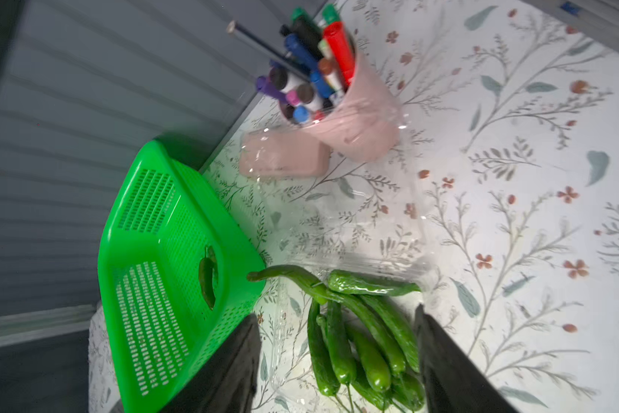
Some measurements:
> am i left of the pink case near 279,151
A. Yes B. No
B
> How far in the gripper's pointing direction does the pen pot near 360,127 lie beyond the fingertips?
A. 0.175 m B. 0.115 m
A
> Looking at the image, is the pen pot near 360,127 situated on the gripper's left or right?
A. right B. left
A
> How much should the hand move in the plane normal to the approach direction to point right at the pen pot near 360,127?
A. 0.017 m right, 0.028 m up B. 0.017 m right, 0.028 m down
A
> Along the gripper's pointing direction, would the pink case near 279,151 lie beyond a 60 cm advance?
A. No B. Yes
A
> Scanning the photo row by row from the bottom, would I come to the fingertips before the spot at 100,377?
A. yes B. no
B
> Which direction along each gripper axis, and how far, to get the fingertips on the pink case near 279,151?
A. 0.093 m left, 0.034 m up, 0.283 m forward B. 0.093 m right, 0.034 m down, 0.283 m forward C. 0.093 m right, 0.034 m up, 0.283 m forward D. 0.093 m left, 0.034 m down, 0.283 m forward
D
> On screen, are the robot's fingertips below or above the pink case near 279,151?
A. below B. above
A
